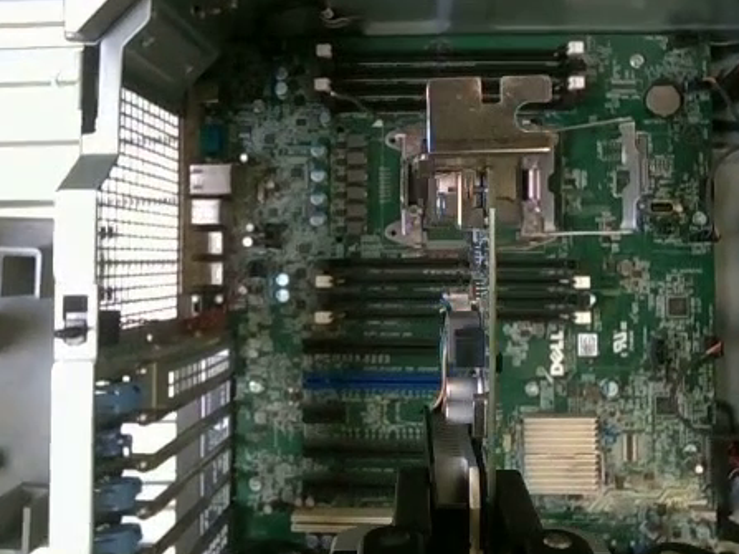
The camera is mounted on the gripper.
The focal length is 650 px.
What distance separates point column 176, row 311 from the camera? 35.3cm
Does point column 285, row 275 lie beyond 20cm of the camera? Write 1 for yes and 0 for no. 1
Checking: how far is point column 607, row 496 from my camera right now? 38.0cm
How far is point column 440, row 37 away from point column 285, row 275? 17.1cm
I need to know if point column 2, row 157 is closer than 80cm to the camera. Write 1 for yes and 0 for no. 1
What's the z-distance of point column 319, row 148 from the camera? 38.6cm
